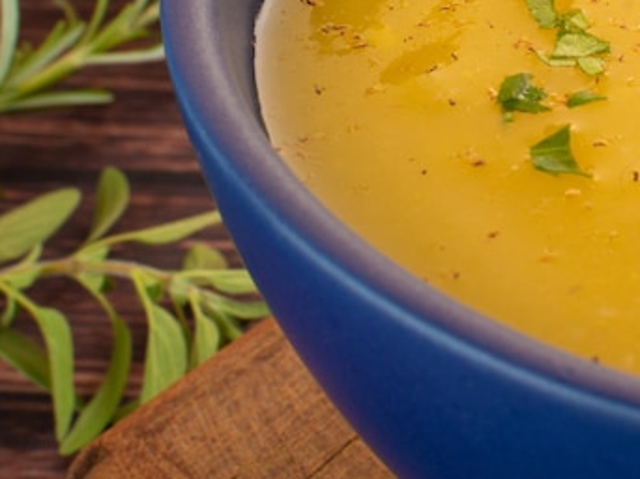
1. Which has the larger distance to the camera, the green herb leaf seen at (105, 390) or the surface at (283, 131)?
green herb leaf seen at (105, 390)
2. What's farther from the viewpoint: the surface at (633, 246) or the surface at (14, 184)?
surface at (14, 184)
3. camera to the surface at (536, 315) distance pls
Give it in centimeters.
27.4
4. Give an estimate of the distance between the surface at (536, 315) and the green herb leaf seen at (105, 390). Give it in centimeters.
9.6
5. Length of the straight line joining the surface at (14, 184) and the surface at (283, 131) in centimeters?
10.6
